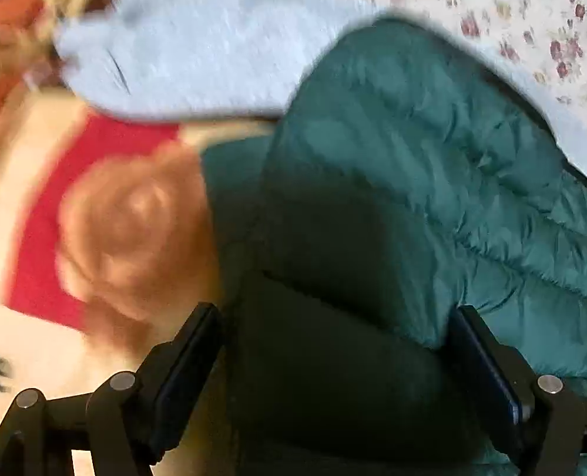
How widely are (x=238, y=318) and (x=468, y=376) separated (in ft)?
0.231

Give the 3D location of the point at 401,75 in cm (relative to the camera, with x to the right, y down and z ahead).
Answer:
(4.3, -6.8, 13.5)

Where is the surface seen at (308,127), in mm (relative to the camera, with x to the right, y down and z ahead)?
(5, -41, 131)

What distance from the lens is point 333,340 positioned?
0.102 metres

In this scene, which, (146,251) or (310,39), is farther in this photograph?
(310,39)

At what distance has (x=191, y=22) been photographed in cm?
28.5

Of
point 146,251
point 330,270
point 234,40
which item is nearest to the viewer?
point 330,270

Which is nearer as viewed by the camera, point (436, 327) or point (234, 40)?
point (436, 327)

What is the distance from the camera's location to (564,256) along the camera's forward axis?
141mm

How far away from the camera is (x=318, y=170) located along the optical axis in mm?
126

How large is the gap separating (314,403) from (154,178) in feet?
0.574

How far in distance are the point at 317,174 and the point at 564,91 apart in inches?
18.02

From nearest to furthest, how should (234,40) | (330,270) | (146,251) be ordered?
(330,270) → (146,251) → (234,40)

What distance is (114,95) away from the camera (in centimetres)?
24.1

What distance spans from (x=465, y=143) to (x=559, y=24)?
0.401m

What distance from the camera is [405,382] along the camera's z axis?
99 millimetres

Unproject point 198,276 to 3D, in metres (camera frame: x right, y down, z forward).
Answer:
(-0.048, 0.020, 0.178)

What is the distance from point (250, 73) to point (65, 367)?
265 millimetres

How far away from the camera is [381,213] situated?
0.123 meters

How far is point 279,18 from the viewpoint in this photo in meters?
0.297

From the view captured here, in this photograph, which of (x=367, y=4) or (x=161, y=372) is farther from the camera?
(x=367, y=4)

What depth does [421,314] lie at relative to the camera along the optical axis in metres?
0.113

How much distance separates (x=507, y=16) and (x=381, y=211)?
0.403 metres
